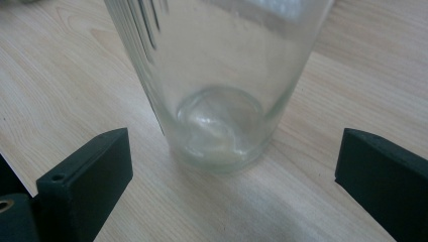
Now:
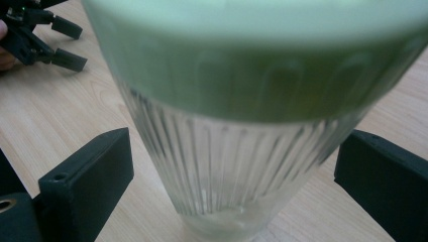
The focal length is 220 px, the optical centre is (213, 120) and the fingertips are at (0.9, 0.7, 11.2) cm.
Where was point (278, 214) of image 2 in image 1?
[278, 126]
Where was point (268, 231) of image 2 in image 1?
[273, 149]
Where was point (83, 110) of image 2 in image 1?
[47, 36]
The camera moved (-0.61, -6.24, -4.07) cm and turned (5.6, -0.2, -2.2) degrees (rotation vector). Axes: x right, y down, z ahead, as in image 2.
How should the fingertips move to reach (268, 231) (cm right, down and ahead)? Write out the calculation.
In image 1: (273, 149)
Lens distortion: small
Corrected for the turn = (273, 149) rotated by (-5.6, 0.2, 2.2) degrees = (273, 174)
Parallax in y = 174 − 231 = -57 px
Pixels from centre = 174 − 120 = 54 px
Depth = (focal length × move down − pixels from centre × move ahead) / parallax = (220 × (-6.24) − 54 × (-4.07)) / (-57) = (-1372.8 − (-219.78)) / (-57) = -1153.02 / (-57) = 20.2 cm
Right of the camera = (x − centre x) × depth / focal length = (268 − 213) × 20.2 / 220 = 5.0 cm
Down from the camera = (y − centre y) × depth / focal length = (231 − 120) × 20.2 / 220 = 10.2 cm
Offset = (right, down, depth) − fingertips = (5.0, 10.2, 20.2) − (0.9, 0.7, 11.2) = (4.1, 9.5, 9.0) cm
If I closed now, would that point be between the fingertips? no
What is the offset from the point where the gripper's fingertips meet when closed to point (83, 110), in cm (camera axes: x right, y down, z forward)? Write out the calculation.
In image 1: (47, 36)
Lens distortion: small
Corrected for the turn = (47, 36) rotated by (-5.6, 0.2, 2.2) degrees = (56, 54)
Parallax in y = 54 − 110 = -56 px
Pixels from centre = 54 − 120 = -66 px
Depth = (focal length × move down − pixels from centre × move ahead) / parallax = (220 × (-6.24) − (-66) × (-4.07)) / (-56) = (-1372.8 − 268.62) / (-56) = -1641.42 / (-56) = 29.3 cm
Right of the camera ≈ -17.5 cm
Down from the camera ≈ -1.4 cm
Offset = (right, down, depth) − fingertips = (-17.5, -1.4, 29.3) − (0.9, 0.7, 11.2) = (-18.4, -2.1, 18.1) cm
If I closed now, would that point be between the fingertips? no
